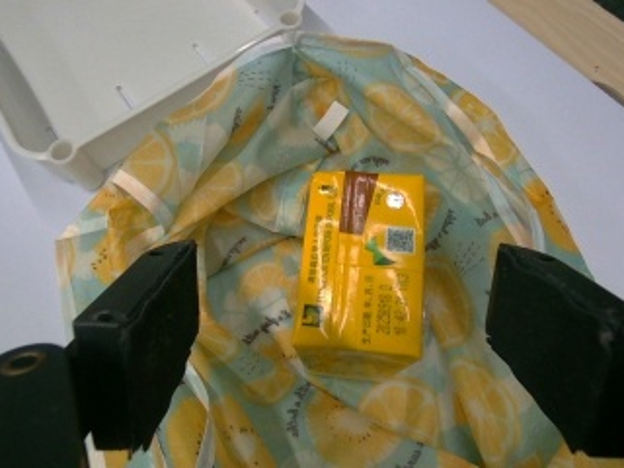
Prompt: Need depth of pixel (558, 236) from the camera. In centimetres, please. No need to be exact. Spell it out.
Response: Twenty-three centimetres.

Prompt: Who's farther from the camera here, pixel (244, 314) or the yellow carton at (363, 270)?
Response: Pixel (244, 314).

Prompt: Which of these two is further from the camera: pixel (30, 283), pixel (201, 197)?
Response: Pixel (30, 283).

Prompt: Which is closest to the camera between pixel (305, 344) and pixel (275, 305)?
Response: Pixel (305, 344).

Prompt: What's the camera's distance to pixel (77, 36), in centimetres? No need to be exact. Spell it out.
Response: Thirty-two centimetres.

